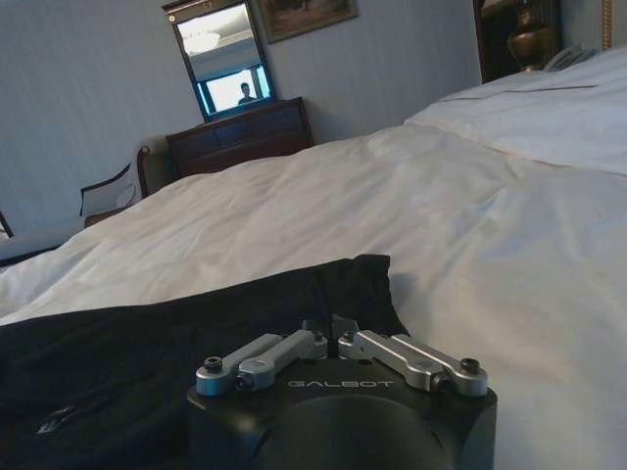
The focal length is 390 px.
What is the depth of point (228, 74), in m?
3.385
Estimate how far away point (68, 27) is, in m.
3.300
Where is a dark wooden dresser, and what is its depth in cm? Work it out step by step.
Position in the image: (272, 129)
Opposite edges: (176, 161), (307, 120)
Span in pixels = sqrt((307 - 176)^2 + (161 - 120)^2) = 137 px
True span: about 112.7 cm
Depth = focal length * true span / span in pixels = 390 * 112.7 / 137 = 320.8 cm
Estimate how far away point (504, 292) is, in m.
0.317
